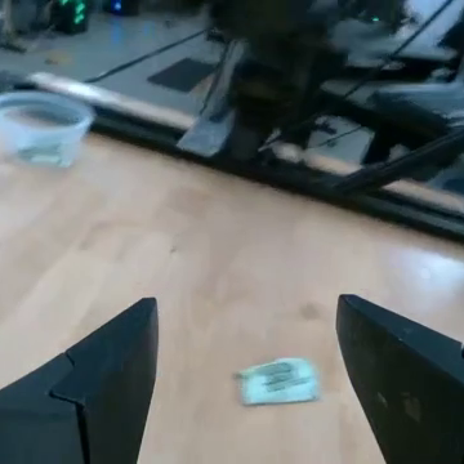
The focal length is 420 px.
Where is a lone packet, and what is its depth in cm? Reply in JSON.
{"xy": [279, 382], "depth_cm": 28.2}
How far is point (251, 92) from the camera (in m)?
0.494
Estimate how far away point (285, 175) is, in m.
0.529
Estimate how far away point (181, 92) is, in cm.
339.5
